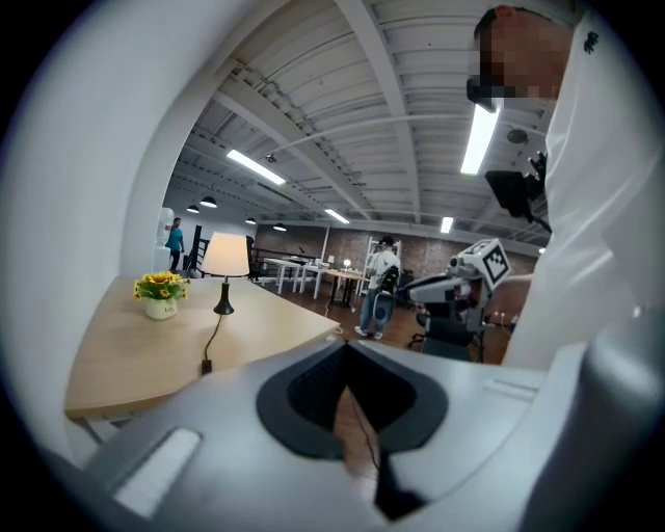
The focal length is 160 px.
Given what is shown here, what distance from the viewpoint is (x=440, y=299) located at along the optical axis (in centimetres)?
23.7

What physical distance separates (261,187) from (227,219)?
1.989 metres

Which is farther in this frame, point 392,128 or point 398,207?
point 398,207

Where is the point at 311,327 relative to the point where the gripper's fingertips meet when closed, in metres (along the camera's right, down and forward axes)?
(-0.126, 0.247, 0.588)

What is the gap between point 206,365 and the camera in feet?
0.945

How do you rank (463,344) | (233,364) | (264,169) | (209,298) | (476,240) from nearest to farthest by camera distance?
(233,364), (209,298), (463,344), (264,169), (476,240)

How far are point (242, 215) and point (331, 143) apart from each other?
401.3 cm

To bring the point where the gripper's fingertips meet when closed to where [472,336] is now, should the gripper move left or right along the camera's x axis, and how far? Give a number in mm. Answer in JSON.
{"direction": "right", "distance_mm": 1403}

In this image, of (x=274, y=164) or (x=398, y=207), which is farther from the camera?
(x=398, y=207)

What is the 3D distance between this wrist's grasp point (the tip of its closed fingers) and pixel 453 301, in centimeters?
26.4

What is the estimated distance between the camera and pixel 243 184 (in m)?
4.275

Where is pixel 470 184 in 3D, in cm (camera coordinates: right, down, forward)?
(255.6, -152.5, 224.9)

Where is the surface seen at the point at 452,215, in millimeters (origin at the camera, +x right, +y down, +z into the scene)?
(3310, -1384, 3756)

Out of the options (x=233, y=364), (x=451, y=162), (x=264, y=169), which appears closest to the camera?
(x=233, y=364)

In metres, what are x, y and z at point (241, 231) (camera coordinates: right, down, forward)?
(-3.230, -1.122, 4.798)

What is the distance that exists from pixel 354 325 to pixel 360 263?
9.037ft

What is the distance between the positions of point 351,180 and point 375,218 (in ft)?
6.600

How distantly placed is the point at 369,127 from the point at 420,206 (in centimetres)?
283.5

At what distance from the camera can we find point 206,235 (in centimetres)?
458.7

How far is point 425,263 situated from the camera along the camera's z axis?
185.56 inches

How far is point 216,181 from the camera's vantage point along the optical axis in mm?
3957

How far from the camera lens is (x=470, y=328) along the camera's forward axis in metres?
0.227

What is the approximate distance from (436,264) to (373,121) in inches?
181.53

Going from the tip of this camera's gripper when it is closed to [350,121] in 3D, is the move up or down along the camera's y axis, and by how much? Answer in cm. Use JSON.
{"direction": "up", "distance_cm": 201.4}

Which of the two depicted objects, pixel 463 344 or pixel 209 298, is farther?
pixel 463 344

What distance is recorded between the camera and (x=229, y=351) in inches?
15.27

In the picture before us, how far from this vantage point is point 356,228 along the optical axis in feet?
16.840
